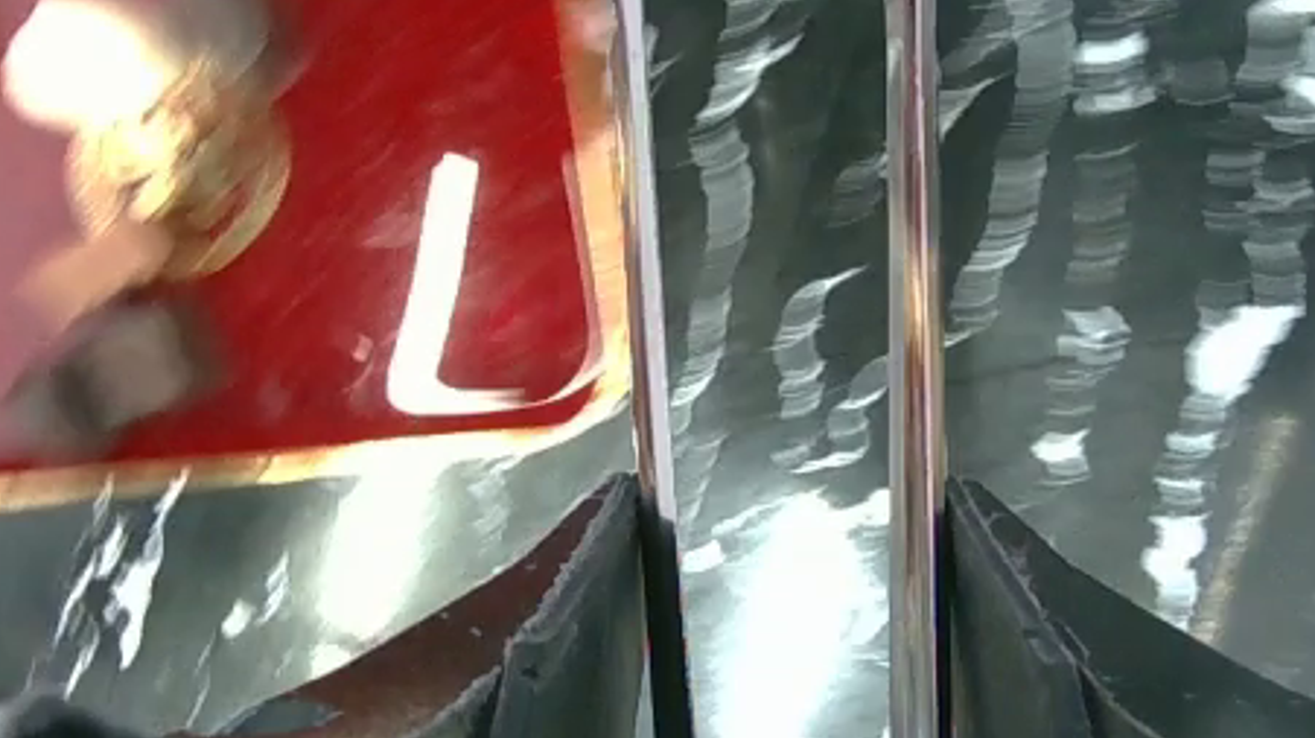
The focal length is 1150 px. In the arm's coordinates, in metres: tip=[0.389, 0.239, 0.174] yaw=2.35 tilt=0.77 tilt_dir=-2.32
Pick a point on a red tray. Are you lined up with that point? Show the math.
Red tray: at (427, 290)
Where the gripper would land, going straight down: (826, 362)
Offset right in the picture ~ -0.107 m
Offset up in the picture ~ 0.021 m
Picture right, in the arm's axes = (cos(yaw), sin(yaw)) = (cos(2.35), sin(2.35)) = (-0.703, 0.711)
Picture up, in the arm's axes = (-sin(yaw), cos(yaw)) = (-0.711, -0.703)
Move = offset right * picture right + offset up * picture up = -0.107 * (-0.703, 0.711) + 0.021 * (-0.711, -0.703) = (0.060, -0.091) m
Goal = tip + move = (0.389, 0.239) + (0.060, -0.091) = (0.449, 0.148) m
Length of the move = sqrt(0.060**2 + (-0.091)**2) = 0.109 m
Lined up (within 0.02 m)? 0.109 >= 0.02, so no
